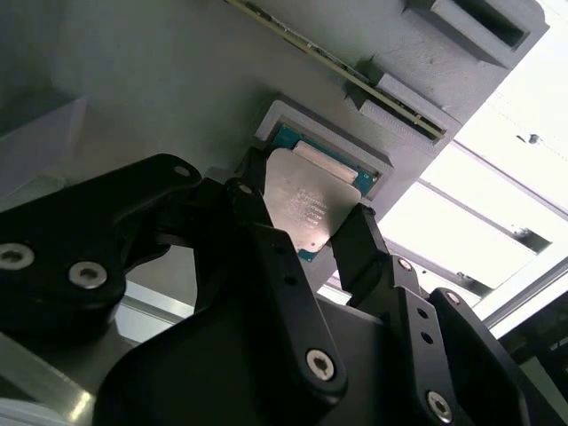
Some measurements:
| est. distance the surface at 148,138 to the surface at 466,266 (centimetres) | 18.0 |
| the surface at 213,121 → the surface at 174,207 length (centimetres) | 5.7 |
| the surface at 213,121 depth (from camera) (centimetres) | 14.9 |
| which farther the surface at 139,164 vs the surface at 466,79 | surface at 466,79 |
